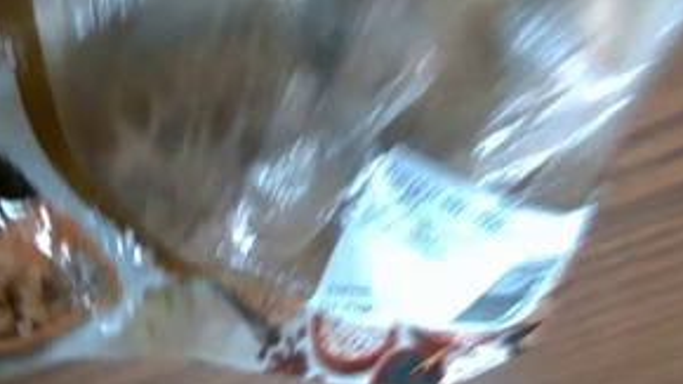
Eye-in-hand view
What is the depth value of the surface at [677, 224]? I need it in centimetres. 18.8 cm
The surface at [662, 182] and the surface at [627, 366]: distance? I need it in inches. 2.9 in
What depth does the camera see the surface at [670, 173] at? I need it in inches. 6.9 in
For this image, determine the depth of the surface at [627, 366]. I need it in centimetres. 22.6 cm
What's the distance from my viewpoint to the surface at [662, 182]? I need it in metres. 0.177 m
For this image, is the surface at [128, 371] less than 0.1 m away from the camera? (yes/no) no
